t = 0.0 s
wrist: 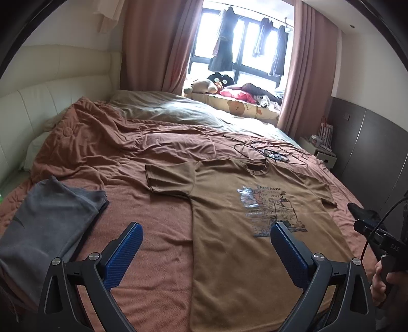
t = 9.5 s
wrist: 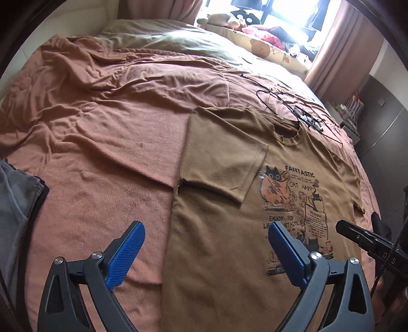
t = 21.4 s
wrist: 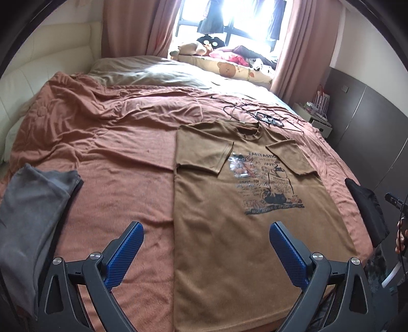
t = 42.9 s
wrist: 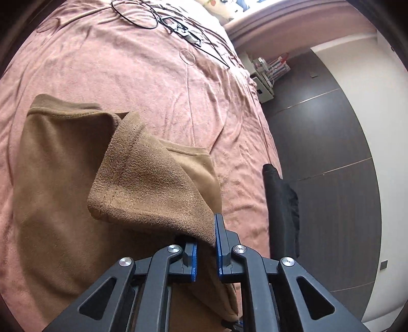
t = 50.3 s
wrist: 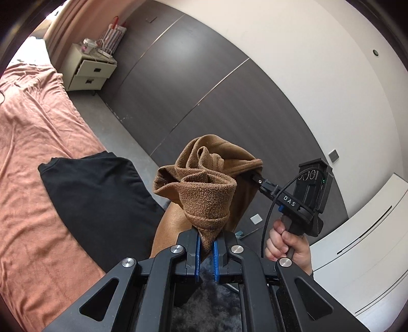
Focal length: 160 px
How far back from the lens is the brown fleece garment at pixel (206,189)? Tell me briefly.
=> The brown fleece garment at pixel (206,189) sits about 9.2 cm away.
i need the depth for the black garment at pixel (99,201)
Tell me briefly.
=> 31.7 cm or so.
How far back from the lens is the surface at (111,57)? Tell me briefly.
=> The depth is 88.7 cm.
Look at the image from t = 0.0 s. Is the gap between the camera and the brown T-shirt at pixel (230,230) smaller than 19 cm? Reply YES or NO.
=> NO
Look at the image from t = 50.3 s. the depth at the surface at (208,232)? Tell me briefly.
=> 9.7 cm from the camera.
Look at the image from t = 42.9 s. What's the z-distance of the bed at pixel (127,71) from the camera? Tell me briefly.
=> About 18.8 cm from the camera.
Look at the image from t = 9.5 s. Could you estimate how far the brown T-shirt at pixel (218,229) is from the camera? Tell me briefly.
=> Roughly 22.2 cm.
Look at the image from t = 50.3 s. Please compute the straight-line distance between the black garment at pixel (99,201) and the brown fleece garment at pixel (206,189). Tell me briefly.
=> Approximately 34.4 cm.
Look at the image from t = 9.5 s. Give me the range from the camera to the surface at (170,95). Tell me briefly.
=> About 37.9 cm from the camera.
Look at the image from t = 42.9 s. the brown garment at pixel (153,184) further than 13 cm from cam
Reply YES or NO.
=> NO
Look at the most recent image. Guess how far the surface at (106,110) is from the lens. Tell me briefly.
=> The surface at (106,110) sits about 115.3 cm away.
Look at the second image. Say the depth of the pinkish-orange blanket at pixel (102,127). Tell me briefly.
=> Approximately 28.7 cm.
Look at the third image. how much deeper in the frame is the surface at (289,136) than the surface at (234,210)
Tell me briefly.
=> Roughly 32.3 cm farther from the camera.
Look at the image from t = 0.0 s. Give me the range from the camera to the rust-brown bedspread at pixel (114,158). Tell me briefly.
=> Approximately 57.6 cm.
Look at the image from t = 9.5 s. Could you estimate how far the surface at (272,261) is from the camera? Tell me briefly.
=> That's 20.9 cm.
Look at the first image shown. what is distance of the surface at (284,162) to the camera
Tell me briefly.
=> 77.1 cm, roughly.
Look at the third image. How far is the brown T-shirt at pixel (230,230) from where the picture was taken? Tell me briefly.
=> Approximately 29.9 cm.
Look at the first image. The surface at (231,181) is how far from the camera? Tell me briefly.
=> About 56.9 cm from the camera.
